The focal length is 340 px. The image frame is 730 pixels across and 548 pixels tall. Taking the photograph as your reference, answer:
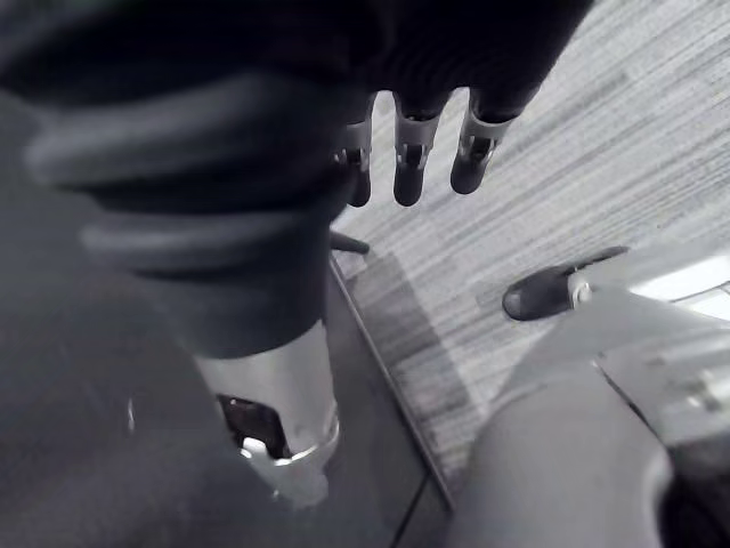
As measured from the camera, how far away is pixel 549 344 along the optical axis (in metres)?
0.17

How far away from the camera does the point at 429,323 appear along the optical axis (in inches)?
25.40

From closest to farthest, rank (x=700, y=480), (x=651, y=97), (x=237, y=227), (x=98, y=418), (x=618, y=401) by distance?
1. (x=237, y=227)
2. (x=700, y=480)
3. (x=618, y=401)
4. (x=98, y=418)
5. (x=651, y=97)

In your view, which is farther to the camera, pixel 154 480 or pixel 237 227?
pixel 154 480

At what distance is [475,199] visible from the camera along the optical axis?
0.60m

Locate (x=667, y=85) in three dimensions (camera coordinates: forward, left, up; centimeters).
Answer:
(48.1, -44.5, 28.7)

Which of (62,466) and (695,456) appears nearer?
(695,456)

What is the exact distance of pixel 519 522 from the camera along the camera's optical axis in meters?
0.08

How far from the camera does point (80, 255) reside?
8.19 inches

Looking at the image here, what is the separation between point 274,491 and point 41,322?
0.16 metres

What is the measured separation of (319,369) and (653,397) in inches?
4.85

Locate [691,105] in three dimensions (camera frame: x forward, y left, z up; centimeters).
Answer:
(46.7, -46.8, 25.2)

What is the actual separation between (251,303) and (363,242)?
2.175ft

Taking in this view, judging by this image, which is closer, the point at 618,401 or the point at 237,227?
the point at 237,227

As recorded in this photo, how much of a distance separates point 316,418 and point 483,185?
1.988 feet

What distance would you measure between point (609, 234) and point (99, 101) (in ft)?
2.05

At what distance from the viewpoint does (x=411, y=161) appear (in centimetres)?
15.9

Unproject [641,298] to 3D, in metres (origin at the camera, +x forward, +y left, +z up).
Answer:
(0.176, -0.147, -0.006)

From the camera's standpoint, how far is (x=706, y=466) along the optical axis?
97 mm

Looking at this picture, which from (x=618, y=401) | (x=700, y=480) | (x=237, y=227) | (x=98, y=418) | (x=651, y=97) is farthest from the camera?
(x=651, y=97)

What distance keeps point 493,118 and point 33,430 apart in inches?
8.63

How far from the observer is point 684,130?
0.47m

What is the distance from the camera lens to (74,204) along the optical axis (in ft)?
0.74
